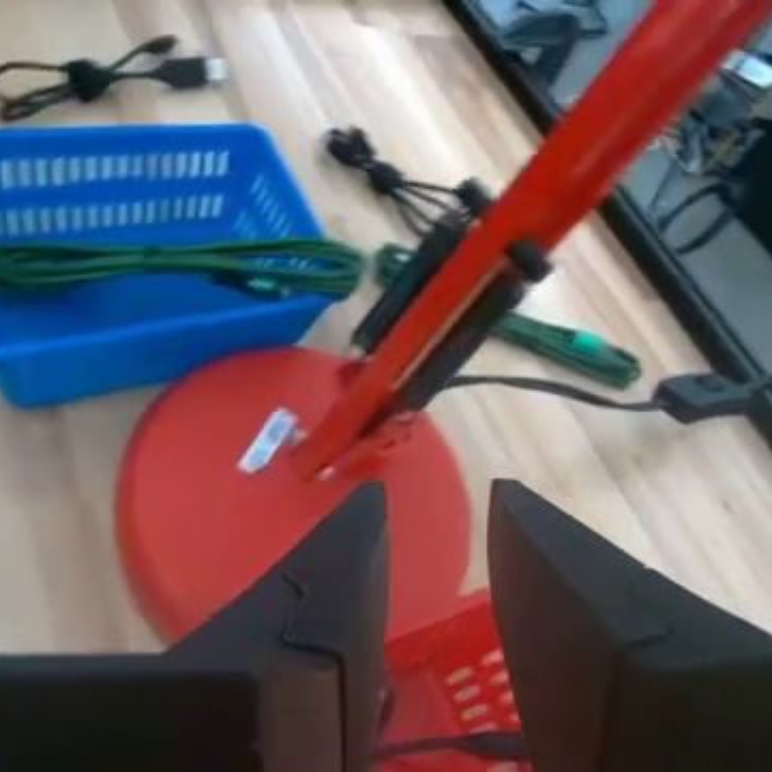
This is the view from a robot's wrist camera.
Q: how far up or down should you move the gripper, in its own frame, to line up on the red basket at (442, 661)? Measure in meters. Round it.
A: down: 0.14 m
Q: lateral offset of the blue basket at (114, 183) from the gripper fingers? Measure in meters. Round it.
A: left: 0.14 m
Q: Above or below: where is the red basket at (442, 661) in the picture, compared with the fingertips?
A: below
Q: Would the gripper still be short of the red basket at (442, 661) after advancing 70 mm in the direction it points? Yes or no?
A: yes
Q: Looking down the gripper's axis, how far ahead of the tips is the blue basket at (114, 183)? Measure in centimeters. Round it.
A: around 25 cm
